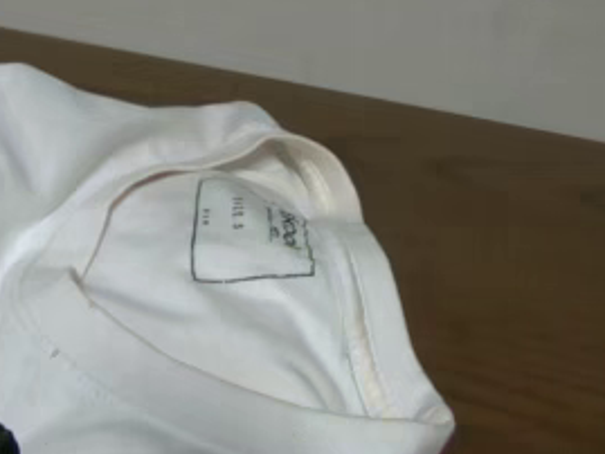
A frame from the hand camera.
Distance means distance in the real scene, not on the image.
Give an estimate of the distance between pixel x=390, y=48 and pixel x=268, y=259.
Roughly 0.388 meters in a straight line.

ok so pixel x=268, y=259 and pixel x=536, y=333, which one is further away from the camera in this shot
Pixel x=536, y=333 sits farther back.

Given pixel x=390, y=48 and pixel x=428, y=264, return the one closer to the camera.
Pixel x=428, y=264 is closest.

From where the camera is, is pixel x=597, y=158 the more distant one compared to pixel x=570, y=430? Yes or no?
yes

